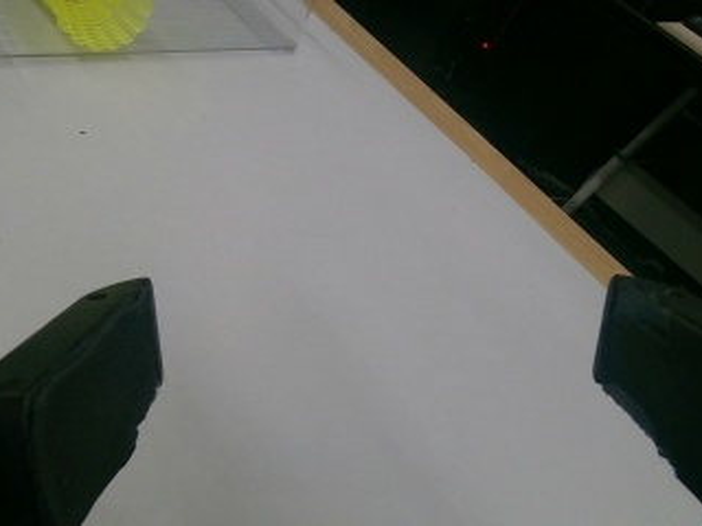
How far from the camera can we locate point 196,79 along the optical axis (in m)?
0.329

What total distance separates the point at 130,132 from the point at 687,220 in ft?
5.596

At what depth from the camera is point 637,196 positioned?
156.7 cm

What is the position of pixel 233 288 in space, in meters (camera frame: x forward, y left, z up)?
(0.235, 0.058, -0.013)

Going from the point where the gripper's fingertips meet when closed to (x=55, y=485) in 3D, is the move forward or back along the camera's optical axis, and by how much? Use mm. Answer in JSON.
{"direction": "back", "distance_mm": 55}

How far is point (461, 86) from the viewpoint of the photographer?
194.6 centimetres

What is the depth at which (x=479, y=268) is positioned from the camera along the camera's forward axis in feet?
1.086

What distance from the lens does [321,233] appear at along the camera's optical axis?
0.287 metres

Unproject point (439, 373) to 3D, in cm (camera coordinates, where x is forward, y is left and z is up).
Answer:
(25.7, -4.7, -5.9)

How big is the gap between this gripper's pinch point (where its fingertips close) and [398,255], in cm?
19.3

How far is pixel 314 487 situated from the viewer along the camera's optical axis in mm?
191

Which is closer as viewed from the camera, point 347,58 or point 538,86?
point 347,58

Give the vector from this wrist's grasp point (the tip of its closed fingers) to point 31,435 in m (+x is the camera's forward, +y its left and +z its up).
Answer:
(-0.059, 0.043, -0.014)

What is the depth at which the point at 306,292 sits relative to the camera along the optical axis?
0.830ft

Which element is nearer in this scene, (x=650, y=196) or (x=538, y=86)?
(x=650, y=196)

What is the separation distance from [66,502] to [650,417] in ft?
0.291

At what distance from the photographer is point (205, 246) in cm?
24.3

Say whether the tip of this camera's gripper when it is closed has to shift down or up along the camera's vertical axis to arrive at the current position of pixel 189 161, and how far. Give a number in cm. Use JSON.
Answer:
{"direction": "up", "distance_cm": 6.7}

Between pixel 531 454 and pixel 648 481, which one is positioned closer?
pixel 531 454

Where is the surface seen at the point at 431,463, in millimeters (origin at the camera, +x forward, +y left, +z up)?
(221, -37, -93)

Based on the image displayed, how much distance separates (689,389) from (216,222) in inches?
8.89

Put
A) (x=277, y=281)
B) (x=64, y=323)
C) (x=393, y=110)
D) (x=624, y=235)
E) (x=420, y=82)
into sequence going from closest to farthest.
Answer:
(x=64, y=323) → (x=277, y=281) → (x=393, y=110) → (x=420, y=82) → (x=624, y=235)

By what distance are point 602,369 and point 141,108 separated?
28.7 centimetres

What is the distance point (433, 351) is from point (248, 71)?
255 mm

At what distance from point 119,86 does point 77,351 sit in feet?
0.920

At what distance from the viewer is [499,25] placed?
1.788 meters

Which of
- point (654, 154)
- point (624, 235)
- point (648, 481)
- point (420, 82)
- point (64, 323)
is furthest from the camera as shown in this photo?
point (624, 235)
